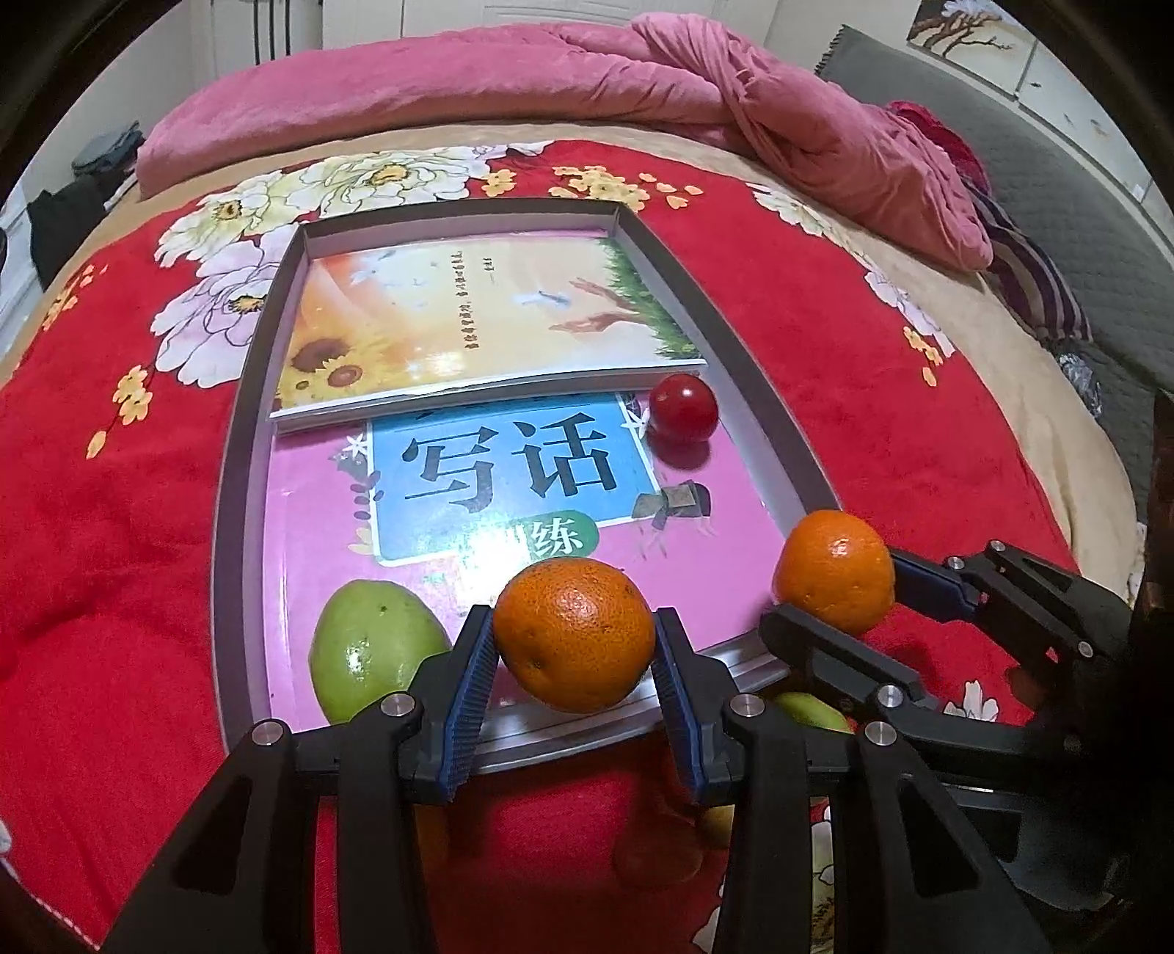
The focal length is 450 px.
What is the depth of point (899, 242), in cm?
49.2
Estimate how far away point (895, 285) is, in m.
0.344
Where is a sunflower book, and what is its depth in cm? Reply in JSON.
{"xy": [438, 323], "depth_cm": 20.4}
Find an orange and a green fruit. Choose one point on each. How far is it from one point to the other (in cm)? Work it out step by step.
Orange: pixel (572, 624), depth ≈ 9.9 cm
Green fruit: pixel (373, 634), depth ≈ 10.5 cm
Difference across the image ≈ 5.2 cm
Depth difference = 10.5 - 9.9 = 0.6 cm
Total distance = sqrt(difference across the image^2 + depth difference^2) = sqrt(5.2^2 + 0.6^2) = 5.2 cm
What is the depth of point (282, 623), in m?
0.133
